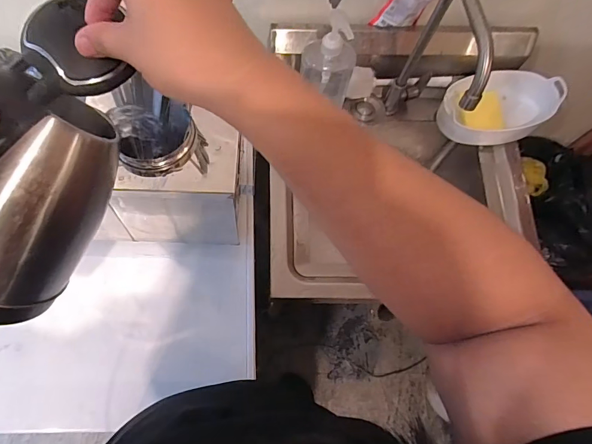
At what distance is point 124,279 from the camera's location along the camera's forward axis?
604 millimetres

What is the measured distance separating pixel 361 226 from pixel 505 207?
2.066ft

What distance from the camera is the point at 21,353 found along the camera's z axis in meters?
0.56

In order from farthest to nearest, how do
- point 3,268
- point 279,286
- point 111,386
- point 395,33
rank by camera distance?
1. point 395,33
2. point 279,286
3. point 111,386
4. point 3,268

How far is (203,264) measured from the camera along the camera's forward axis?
0.62 metres

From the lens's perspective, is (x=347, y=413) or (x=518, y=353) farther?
(x=347, y=413)

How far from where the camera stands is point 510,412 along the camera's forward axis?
0.21 metres

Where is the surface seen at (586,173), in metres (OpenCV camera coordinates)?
(0.758, -0.123, 1.106)

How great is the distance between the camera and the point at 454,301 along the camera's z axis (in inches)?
9.75

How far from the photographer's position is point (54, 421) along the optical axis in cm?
53.2

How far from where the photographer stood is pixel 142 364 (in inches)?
22.25

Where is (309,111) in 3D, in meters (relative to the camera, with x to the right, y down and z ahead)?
(0.007, -0.064, 0.230)

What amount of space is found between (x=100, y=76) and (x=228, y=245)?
375mm

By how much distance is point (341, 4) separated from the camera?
0.73 m

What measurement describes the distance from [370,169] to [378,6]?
1.974ft

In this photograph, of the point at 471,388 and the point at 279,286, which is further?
the point at 279,286

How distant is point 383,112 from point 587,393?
0.68 metres

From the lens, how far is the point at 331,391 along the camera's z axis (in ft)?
4.39

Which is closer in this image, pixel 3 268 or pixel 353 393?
pixel 3 268

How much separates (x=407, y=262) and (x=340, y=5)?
0.63 m

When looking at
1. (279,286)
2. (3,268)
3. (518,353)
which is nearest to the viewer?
(518,353)

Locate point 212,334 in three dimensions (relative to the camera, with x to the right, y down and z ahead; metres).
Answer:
(-0.135, 0.181, 0.592)

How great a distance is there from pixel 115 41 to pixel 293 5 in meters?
0.54
